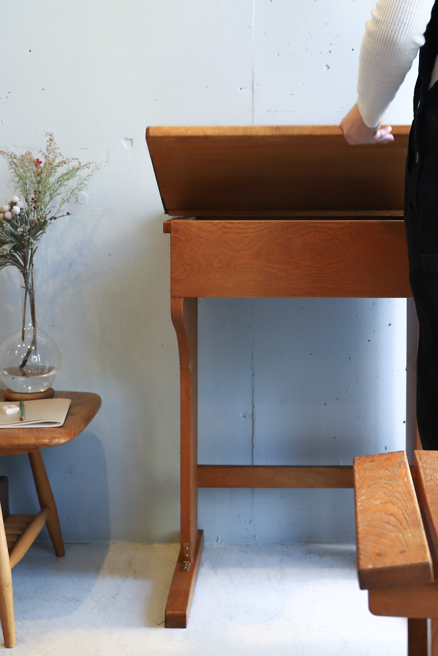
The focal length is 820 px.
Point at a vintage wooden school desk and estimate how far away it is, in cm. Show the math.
Location: (272, 252)
Opposite edges: (182, 626), (304, 126)
Size in pixels = √((304 − 182)² + (626 − 126)²) = 515 px
Actual size ≈ 91.4 cm
Distance from the camera = focal length × actual size / size in pixels = 820 × 91.4 / 515 = 145.5 cm
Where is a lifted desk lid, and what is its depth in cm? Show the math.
Location: (275, 171)
Opposite edges: (153, 167), (404, 176)
Size in pixels = √((404 − 153)² + (176 − 167)²) = 251 px
Actual size ≈ 46.2 cm
Distance from the camera = focal length × actual size / size in pixels = 820 × 46.2 / 251 = 150.9 cm
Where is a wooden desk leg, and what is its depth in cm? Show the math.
Location: (188, 463)
Opposite edges: (183, 626), (188, 298)
Size in pixels = √((188 − 183)² + (626 − 298)²) = 328 px
Actual size ≈ 63.5 cm
Distance from the camera = focal length × actual size / size in pixels = 820 × 63.5 / 328 = 158.8 cm
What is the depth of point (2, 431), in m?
1.469
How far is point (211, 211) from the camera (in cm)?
168.2
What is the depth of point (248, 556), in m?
1.750
